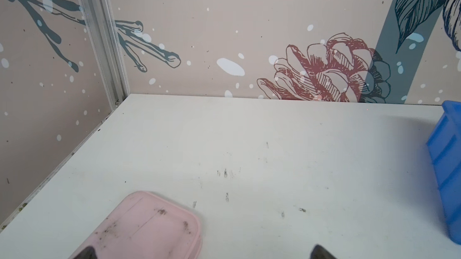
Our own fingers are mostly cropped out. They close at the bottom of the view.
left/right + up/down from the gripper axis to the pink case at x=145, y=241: It's 4.8cm left and 6.8cm down.
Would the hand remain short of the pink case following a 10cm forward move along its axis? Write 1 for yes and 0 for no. 0
